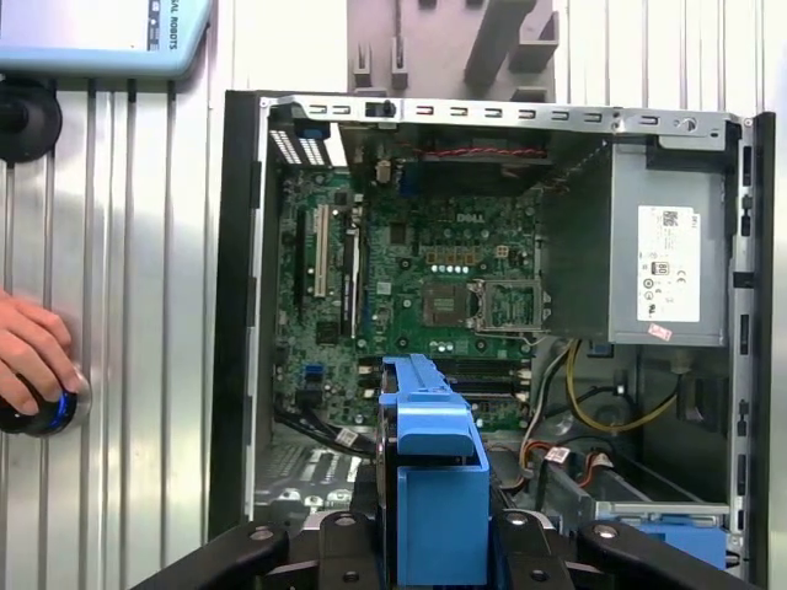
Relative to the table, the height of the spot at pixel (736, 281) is 17.1 cm.
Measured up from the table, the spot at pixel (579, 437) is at 2.3 cm.
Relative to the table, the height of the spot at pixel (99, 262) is 0.0 cm.
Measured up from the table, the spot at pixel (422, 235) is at 2.1 cm.
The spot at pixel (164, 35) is 3.5 cm above the table.
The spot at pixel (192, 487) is 0.0 cm above the table.
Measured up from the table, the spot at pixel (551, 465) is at 9.2 cm.
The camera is 48.6 cm above the table.
